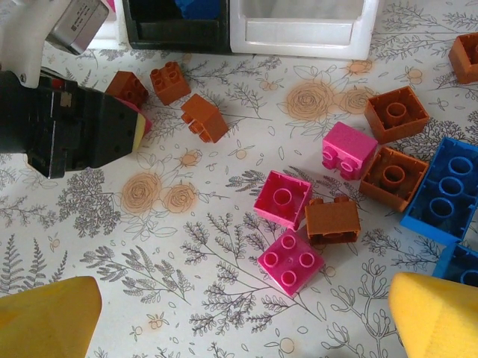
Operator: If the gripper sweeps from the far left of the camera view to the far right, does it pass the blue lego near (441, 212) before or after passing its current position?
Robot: After
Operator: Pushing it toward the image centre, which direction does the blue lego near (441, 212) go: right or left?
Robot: Left
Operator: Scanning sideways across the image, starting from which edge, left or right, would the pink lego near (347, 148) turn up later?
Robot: Left
